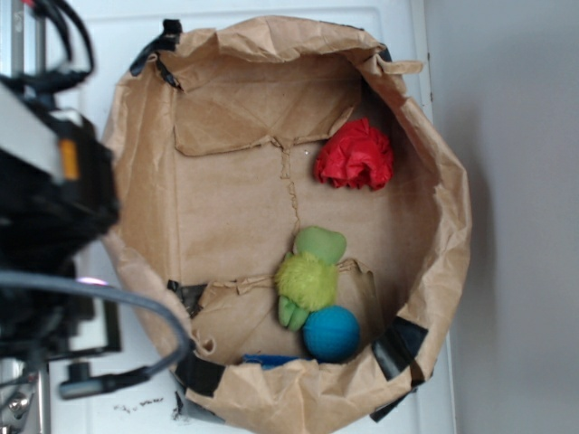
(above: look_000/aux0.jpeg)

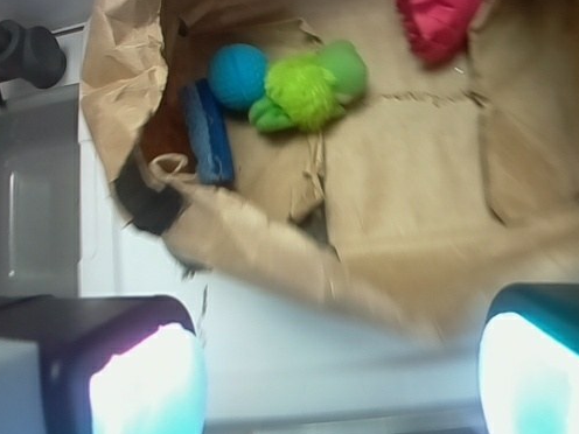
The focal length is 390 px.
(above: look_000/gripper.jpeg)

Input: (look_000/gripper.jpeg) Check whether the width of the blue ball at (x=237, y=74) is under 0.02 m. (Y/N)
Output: N
